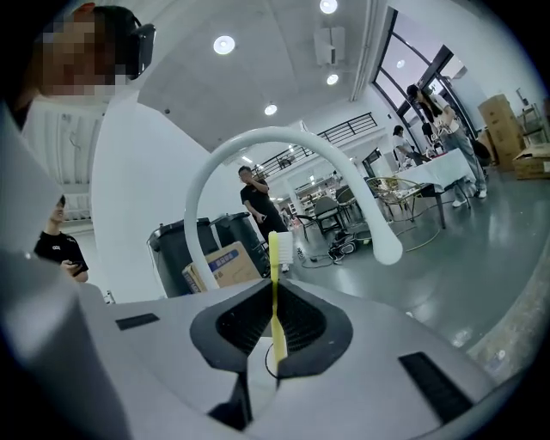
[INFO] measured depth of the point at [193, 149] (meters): 2.29
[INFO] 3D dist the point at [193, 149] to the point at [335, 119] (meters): 6.31
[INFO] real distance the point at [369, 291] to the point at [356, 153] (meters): 7.25
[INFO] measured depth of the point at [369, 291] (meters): 0.76
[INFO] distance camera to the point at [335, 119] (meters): 5.14
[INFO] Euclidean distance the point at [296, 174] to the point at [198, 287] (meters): 6.15
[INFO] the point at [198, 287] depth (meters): 0.73
